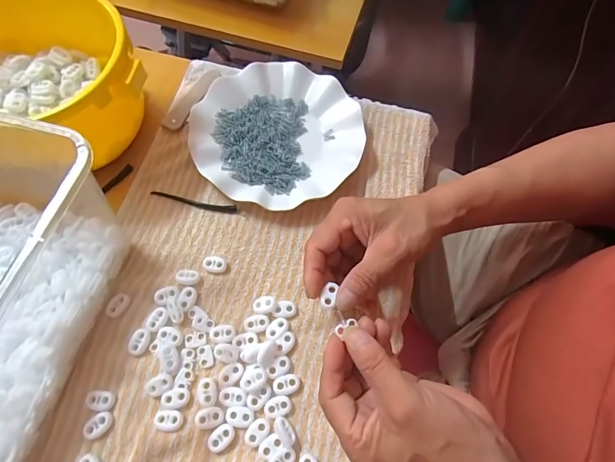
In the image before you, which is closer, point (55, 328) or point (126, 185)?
point (55, 328)

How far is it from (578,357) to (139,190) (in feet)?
1.37

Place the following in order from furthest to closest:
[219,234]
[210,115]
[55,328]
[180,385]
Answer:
[210,115] > [219,234] > [180,385] > [55,328]

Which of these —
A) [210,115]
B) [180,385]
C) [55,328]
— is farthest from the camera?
[210,115]

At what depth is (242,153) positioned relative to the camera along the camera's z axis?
39.0 centimetres

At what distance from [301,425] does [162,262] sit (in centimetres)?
19.2

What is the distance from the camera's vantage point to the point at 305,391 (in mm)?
313

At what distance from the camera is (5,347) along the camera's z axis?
0.29 metres

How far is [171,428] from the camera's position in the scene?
0.963ft

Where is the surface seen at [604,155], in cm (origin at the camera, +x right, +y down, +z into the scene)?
(26.7, -6.7, 33.3)

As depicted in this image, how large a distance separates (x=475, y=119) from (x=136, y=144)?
694 mm

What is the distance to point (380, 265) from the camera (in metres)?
0.28

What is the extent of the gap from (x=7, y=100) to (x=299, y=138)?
0.991 feet

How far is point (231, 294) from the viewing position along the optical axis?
1.133 ft

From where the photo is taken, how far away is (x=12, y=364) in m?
0.28

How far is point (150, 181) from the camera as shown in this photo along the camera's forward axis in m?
0.39

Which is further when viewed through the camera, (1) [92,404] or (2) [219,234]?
(2) [219,234]

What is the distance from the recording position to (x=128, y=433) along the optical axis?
0.963 ft

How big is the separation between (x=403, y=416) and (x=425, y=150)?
29.5cm

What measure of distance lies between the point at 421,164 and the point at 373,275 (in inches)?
7.46

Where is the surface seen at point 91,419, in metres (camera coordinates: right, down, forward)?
(-0.172, 0.149, 0.295)

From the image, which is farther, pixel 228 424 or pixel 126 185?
pixel 126 185

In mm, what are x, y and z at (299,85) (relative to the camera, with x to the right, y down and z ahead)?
(-10, -171, 435)
